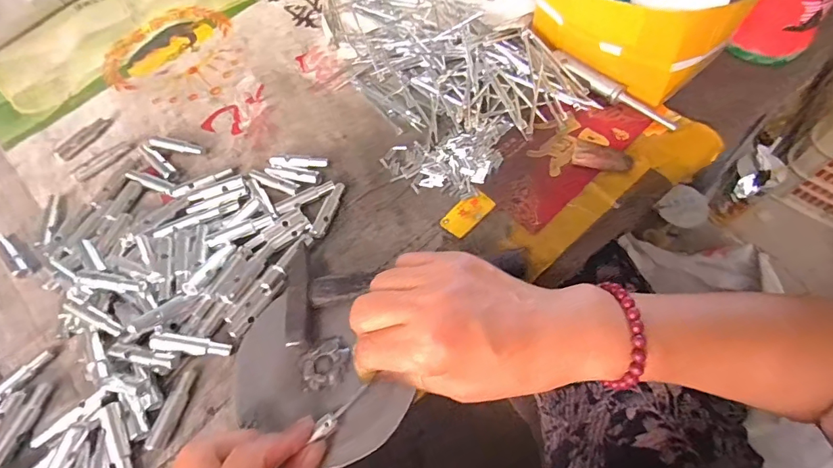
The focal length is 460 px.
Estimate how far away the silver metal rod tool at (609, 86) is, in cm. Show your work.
Opposite edges: (555, 58), (677, 129)
Physical size across the view ≈ 13.1 cm
Apparent size = √((677 − 555)² + (129 − 58)²) = 141 px
Depth = focal length × physical size ÷ apparent size = 460 × 13.1 ÷ 141 = 42.7 cm
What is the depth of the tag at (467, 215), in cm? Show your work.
Opposite edges: (447, 232), (486, 195)
Physical size across the view ≈ 4.5 cm
Apparent size = √((486 − 447)² + (232 − 195)²) = 54 px
Depth = focal length × physical size ÷ apparent size = 460 × 4.5 ÷ 54 = 38.3 cm
